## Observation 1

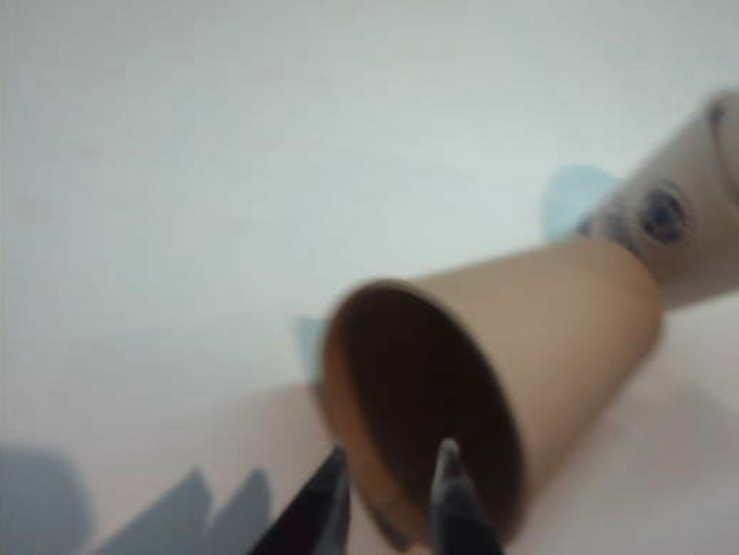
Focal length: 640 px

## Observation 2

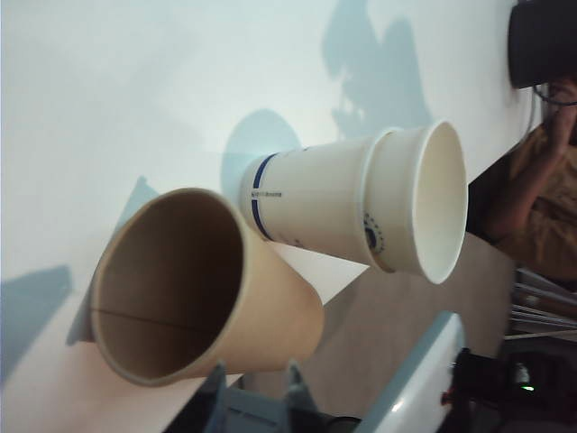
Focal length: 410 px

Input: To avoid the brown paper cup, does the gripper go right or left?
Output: Right.
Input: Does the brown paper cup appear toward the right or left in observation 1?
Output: Right.
